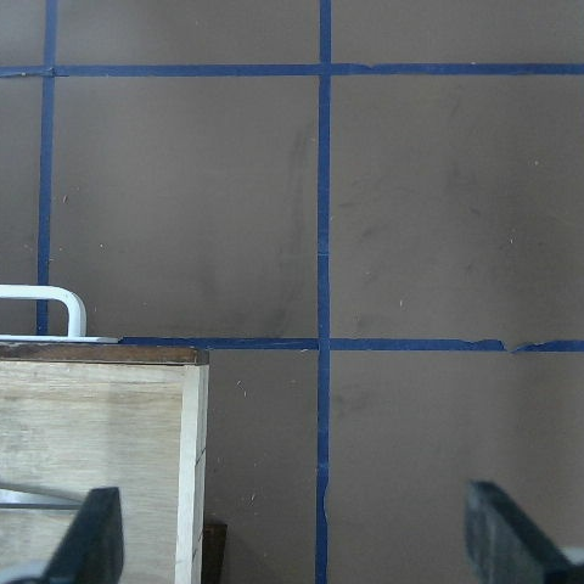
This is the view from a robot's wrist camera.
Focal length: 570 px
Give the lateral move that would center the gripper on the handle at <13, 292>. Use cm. 15.3 cm to the left
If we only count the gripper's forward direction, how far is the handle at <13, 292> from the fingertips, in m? 0.182 m
